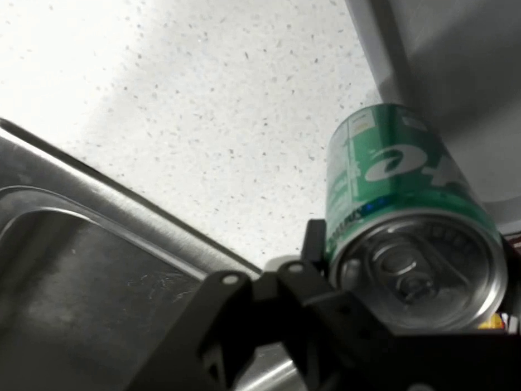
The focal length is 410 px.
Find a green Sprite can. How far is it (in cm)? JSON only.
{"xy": [414, 255], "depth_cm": 13.0}
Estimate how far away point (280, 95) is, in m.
0.245
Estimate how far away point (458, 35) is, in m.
0.221
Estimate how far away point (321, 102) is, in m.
0.248
